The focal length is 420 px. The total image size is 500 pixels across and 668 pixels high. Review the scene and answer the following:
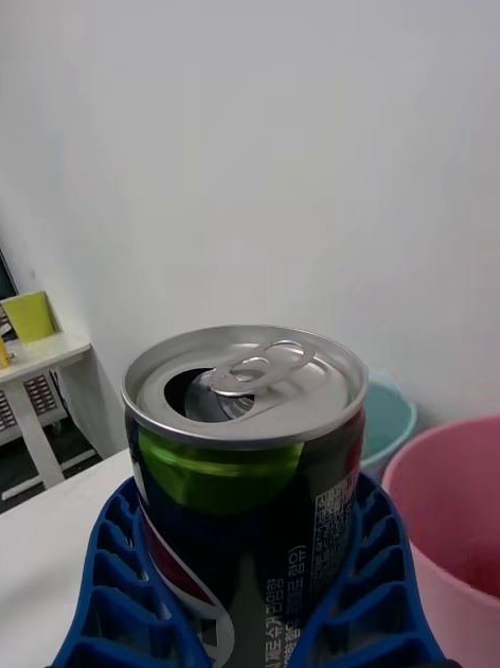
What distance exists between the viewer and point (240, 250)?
530mm

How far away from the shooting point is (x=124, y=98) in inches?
25.02

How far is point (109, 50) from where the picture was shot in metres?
0.62

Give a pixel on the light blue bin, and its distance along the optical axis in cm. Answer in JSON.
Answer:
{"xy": [390, 412], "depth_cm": 38.4}

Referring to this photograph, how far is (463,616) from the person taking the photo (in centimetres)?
19.5

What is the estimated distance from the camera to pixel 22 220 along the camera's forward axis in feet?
5.29

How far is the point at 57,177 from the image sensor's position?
1065 mm

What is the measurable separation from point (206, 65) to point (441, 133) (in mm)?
295

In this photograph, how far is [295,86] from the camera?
0.37 meters

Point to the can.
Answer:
[245, 471]

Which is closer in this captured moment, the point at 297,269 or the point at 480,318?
the point at 480,318

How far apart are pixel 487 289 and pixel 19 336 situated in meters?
1.95

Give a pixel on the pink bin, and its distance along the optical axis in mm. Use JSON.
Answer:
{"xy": [451, 534], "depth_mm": 312}

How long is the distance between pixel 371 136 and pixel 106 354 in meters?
1.20

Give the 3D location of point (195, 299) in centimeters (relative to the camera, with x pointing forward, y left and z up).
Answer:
(68.8, 9.0, 5.7)

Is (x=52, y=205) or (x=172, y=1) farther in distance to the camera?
(x=52, y=205)

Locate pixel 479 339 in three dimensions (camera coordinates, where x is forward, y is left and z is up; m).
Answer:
(0.317, -0.175, -0.004)

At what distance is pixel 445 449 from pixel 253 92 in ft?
1.21

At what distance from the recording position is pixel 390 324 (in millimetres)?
382

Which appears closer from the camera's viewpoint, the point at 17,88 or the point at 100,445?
the point at 17,88
